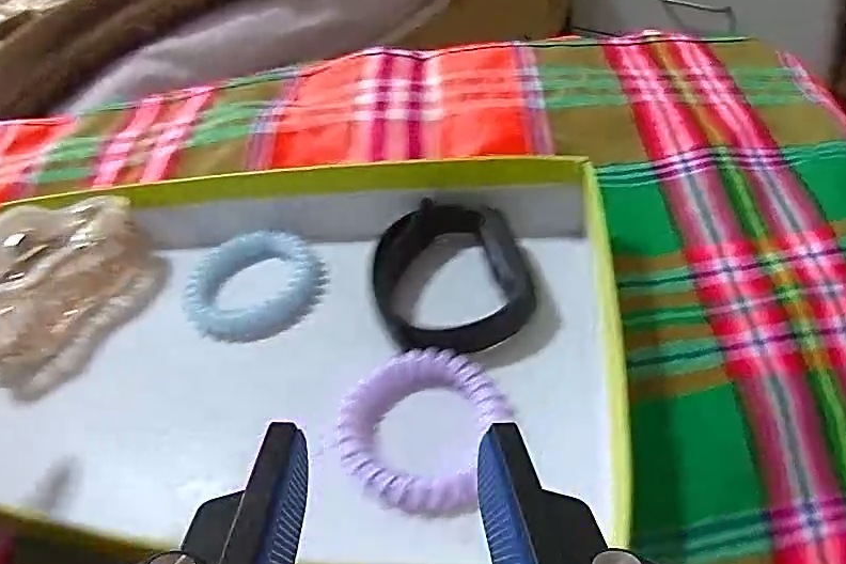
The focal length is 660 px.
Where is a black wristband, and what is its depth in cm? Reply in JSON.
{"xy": [412, 234], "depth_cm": 23.8}
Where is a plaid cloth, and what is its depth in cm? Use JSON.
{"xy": [833, 427], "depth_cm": 16.5}
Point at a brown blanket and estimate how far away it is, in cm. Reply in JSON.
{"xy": [38, 17], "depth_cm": 54.1}
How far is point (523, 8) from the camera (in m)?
0.829
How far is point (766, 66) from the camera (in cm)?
31.4
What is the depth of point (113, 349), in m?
0.243
